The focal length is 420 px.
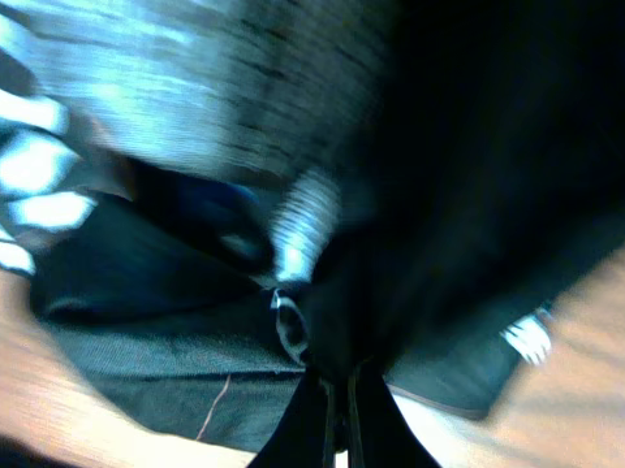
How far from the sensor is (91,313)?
7.22 inches

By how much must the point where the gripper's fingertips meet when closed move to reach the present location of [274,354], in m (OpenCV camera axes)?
(-0.020, 0.012, 0.068)

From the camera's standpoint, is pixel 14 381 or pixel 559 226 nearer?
pixel 559 226

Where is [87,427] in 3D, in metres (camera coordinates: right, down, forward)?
(-0.136, 0.117, 0.263)

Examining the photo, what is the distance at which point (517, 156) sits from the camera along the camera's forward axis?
11.4 cm

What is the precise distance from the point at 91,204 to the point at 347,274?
101 mm

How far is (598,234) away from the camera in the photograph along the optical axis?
120mm

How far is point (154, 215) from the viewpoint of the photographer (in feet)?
0.528

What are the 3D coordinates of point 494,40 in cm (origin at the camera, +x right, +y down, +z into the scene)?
(4.6, -4.9, 10.3)

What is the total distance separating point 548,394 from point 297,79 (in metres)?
0.147

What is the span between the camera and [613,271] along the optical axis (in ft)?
0.411

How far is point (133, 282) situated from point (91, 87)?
0.074 metres

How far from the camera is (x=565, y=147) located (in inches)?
4.35

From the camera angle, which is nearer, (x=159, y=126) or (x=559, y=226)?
(x=559, y=226)

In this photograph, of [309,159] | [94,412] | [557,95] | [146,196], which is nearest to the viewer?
[557,95]

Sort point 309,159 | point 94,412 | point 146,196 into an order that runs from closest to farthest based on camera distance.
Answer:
point 309,159 < point 146,196 < point 94,412

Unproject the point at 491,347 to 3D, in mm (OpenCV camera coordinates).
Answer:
(65, 41, 149)

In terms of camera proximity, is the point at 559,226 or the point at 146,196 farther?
the point at 146,196

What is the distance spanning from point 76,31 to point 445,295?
0.142 metres

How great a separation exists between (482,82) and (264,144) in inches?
2.62

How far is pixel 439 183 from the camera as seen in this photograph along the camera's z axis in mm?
124

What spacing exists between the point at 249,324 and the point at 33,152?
102 millimetres

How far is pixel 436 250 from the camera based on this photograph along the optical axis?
13.1 cm

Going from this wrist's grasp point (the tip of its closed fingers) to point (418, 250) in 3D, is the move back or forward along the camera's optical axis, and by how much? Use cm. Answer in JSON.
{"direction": "forward", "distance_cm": 3.7}

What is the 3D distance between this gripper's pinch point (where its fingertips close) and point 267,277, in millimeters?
68

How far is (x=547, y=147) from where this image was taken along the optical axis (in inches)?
4.39

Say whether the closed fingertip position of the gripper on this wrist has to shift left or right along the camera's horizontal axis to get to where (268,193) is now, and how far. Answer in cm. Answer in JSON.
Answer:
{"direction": "left", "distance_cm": 2.0}
